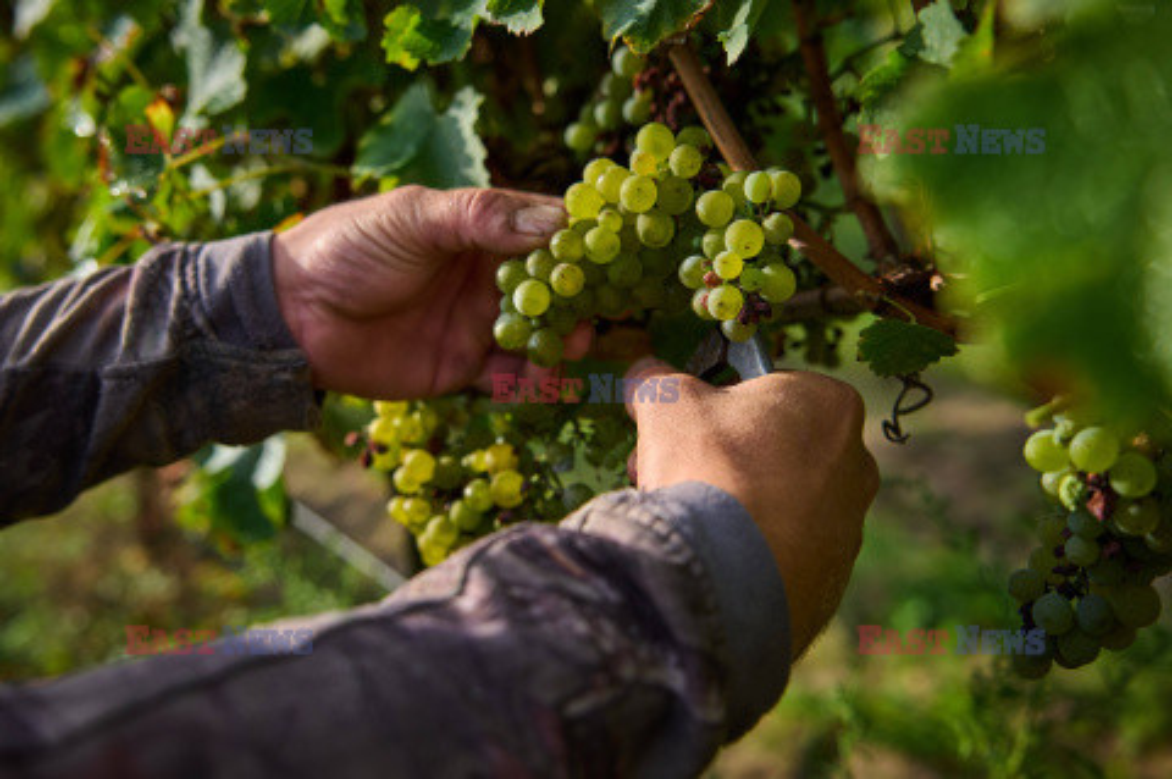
In camera coordinates, the green grape cluster at x=653, y=247 has a depth of 574 millimeters.
In camera coordinates, the vine stem at x=802, y=230 has a depth of 567 millimeters.
In camera coordinates, the vine leaf at x=426, y=142 has a depth of 689 millimeters.
In camera coordinates, point x=1053, y=120 has a depth of 390 millimeters.
In camera coordinates, point x=750, y=186 has a depth of 543 millimeters.
